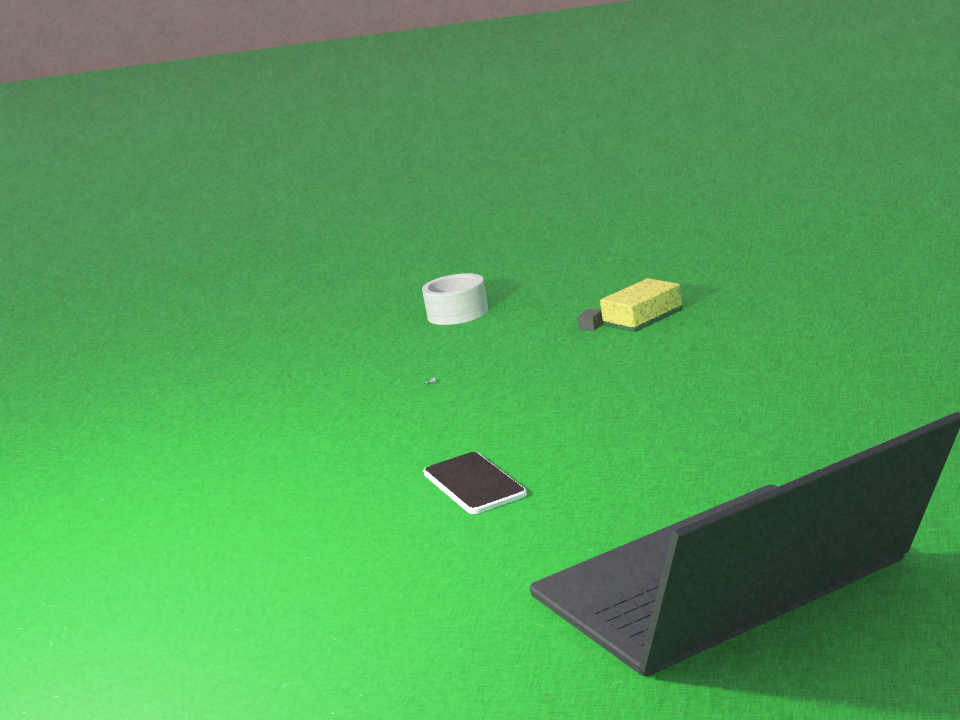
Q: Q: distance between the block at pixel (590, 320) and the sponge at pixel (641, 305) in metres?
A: 0.08 meters
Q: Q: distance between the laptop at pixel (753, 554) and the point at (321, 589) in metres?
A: 0.50 meters
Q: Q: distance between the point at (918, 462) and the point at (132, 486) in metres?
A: 1.01 meters
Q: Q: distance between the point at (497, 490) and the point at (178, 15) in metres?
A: 4.08 meters
